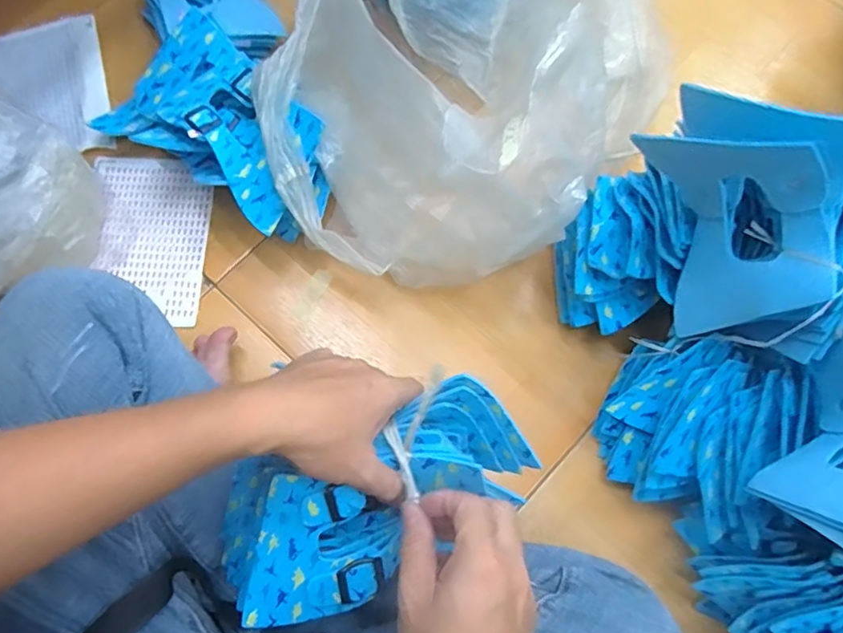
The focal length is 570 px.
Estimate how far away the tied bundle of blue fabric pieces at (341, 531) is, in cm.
40.2
